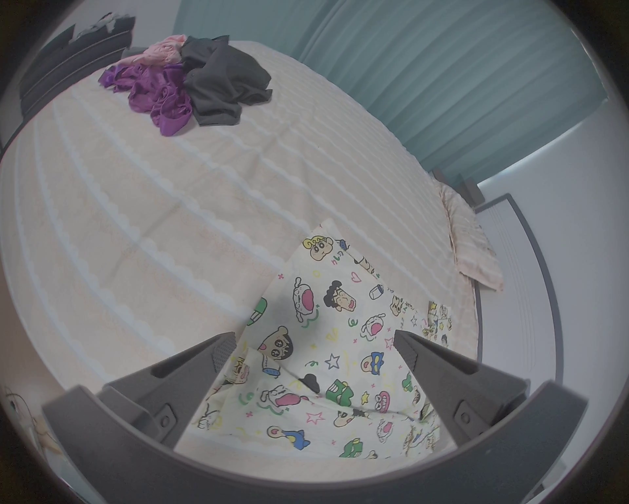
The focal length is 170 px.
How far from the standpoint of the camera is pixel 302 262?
24.6 cm

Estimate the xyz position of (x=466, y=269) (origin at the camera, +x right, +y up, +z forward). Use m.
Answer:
(0.728, -0.082, 0.634)

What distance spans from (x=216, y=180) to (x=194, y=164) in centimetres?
4.8

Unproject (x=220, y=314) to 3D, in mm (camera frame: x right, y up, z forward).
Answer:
(-105, -71, 173)

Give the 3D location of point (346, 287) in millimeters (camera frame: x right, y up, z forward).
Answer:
(55, -58, 273)

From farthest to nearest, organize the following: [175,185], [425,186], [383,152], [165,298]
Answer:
[425,186]
[383,152]
[175,185]
[165,298]

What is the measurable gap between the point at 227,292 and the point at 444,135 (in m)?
1.620

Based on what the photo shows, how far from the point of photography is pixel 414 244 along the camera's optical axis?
1.498ft

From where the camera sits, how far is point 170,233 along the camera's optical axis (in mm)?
168

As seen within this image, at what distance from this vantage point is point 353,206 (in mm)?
360

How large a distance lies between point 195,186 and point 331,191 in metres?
0.248

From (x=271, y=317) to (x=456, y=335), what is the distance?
647mm

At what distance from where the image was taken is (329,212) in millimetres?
313

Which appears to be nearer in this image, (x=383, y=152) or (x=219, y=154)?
(x=219, y=154)

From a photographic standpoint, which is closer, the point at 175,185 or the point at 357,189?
the point at 175,185

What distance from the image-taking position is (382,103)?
92.4 centimetres

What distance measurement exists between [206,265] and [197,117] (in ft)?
0.928

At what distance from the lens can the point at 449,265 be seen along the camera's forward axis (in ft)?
1.877

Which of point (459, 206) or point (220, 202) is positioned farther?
point (459, 206)

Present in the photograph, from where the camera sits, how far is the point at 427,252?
48.8 centimetres

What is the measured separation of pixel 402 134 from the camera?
41.53 inches

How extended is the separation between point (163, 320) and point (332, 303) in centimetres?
22.0

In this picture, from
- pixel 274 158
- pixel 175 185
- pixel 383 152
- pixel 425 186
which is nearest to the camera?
pixel 175 185
